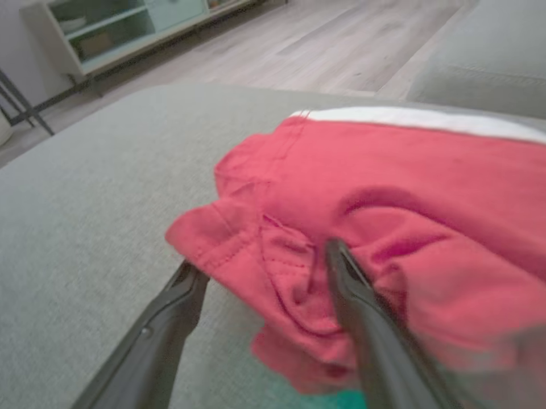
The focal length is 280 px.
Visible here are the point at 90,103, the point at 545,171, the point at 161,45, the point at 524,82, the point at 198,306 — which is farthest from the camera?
the point at 161,45

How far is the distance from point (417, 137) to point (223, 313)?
0.126m

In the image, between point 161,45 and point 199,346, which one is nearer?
point 199,346

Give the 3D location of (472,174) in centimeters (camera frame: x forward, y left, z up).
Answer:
(11.4, -7.9, 1.2)

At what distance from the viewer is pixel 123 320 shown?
0.140m

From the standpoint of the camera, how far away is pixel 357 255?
0.309ft

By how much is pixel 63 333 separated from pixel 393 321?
0.167 m

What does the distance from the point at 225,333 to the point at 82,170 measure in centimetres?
24.4

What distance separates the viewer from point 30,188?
0.902 feet

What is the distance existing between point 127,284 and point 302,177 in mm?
118

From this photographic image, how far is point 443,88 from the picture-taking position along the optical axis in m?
0.415

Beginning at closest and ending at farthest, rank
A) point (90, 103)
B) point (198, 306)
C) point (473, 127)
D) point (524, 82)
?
point (198, 306) < point (473, 127) < point (524, 82) < point (90, 103)

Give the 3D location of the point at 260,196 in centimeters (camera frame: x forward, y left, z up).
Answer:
(11.8, 0.5, 0.3)

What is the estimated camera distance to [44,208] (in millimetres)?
239

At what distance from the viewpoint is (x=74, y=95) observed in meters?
1.820

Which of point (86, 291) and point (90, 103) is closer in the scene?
point (86, 291)

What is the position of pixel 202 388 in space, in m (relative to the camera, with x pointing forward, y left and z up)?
(0.110, 0.029, -0.077)

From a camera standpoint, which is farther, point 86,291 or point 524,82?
point 524,82

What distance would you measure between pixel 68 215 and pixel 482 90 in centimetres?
49.8

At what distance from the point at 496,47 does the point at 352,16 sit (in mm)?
1855

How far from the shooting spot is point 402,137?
0.142 metres

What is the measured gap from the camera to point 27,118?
1.604 metres

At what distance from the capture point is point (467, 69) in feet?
1.294
